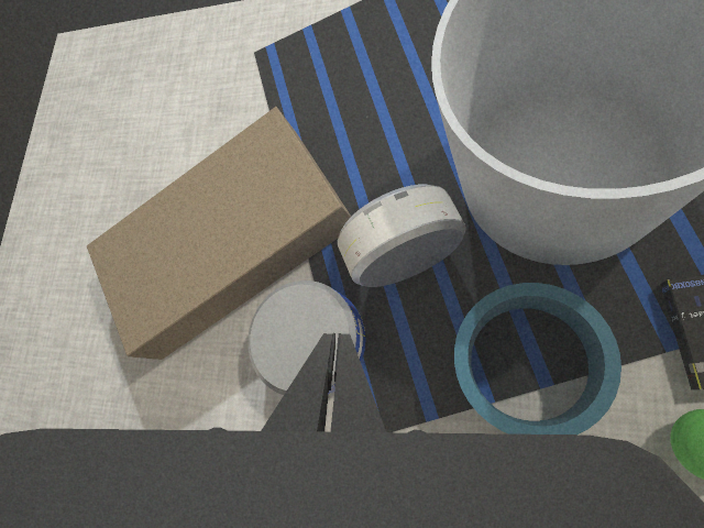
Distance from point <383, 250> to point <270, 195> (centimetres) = 12.3
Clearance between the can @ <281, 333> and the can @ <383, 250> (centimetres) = 1.6
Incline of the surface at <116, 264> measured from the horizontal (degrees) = 0
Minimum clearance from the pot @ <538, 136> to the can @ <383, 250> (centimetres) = 1.0
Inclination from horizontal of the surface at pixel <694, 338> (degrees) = 0
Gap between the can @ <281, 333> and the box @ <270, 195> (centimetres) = 2.0
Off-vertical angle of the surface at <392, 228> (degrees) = 89
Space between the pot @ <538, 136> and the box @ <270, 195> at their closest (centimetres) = 8.6
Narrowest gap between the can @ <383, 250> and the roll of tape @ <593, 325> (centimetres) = 4.4
